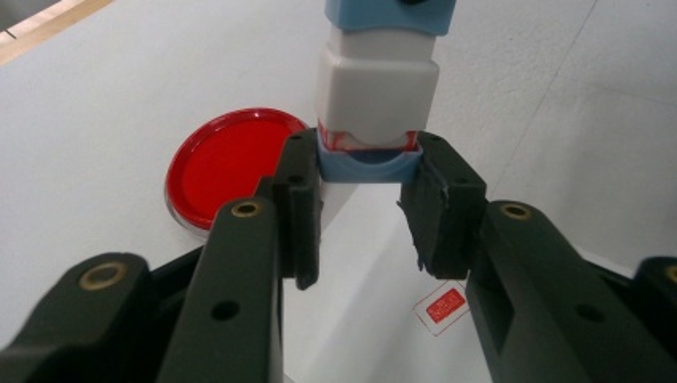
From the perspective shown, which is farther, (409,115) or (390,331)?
(390,331)

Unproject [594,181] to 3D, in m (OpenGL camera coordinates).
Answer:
(0.118, 0.005, -0.158)

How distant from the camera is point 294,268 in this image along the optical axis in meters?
0.084

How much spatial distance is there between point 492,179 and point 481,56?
98 mm

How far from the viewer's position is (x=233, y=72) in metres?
0.244

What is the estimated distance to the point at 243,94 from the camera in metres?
0.228

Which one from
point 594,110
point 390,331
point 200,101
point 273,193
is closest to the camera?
point 273,193

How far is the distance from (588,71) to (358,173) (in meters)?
0.186

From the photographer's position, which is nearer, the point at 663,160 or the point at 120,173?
the point at 663,160

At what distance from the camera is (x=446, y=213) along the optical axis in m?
0.080

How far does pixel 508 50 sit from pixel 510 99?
0.154 feet

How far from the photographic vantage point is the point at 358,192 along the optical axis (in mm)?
172

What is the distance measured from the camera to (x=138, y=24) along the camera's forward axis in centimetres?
30.4

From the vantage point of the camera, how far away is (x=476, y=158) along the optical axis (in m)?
0.174

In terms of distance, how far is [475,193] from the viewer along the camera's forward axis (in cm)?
7.7

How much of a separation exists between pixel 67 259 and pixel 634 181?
272 millimetres

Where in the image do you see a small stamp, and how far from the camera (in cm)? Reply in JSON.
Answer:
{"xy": [377, 86], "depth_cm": 8.6}

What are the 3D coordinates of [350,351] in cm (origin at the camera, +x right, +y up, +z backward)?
(0.4, -6.0, -13.0)
